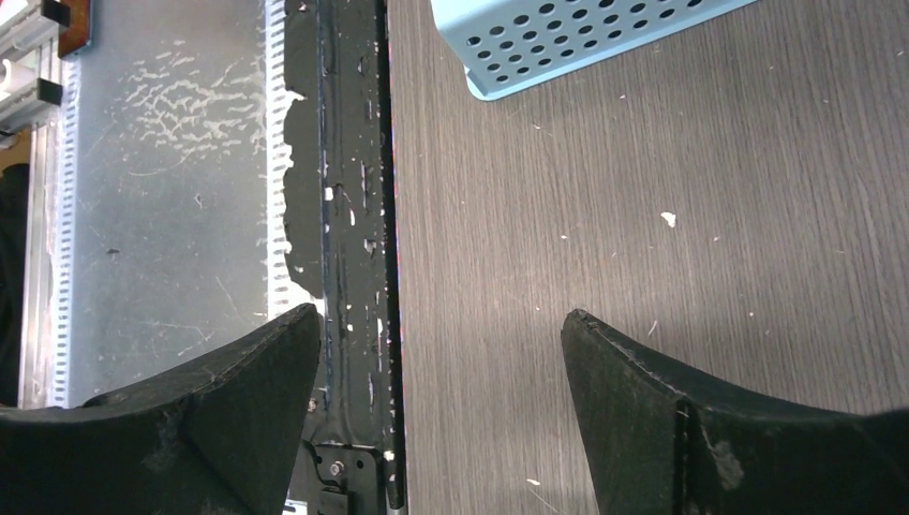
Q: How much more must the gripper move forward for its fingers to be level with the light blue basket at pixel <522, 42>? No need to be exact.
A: approximately 7 in
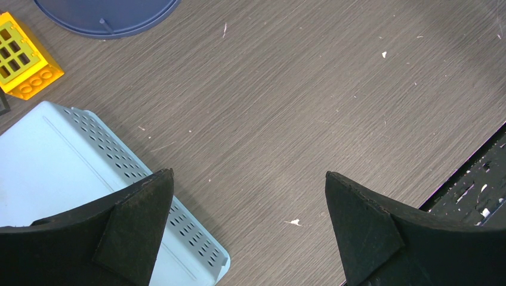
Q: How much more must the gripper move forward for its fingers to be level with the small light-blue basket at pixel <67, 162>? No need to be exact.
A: approximately 3 in
